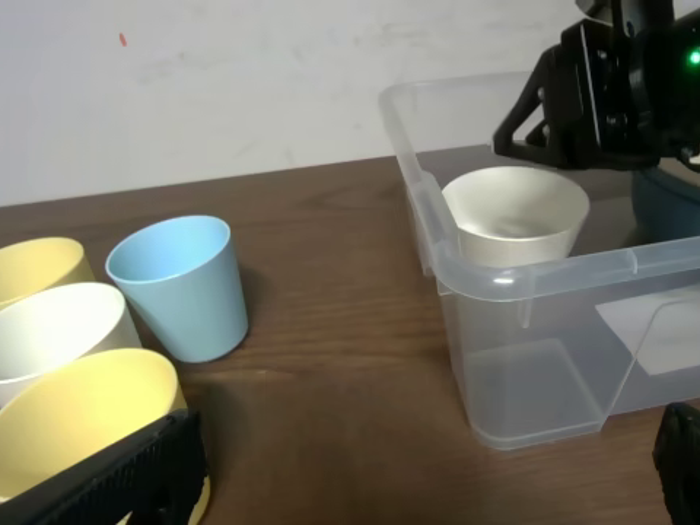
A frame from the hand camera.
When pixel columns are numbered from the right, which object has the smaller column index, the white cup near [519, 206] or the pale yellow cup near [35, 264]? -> The white cup
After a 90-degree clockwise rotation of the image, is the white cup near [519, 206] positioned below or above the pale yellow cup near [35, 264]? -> Below
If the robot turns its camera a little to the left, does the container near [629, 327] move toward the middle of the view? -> No
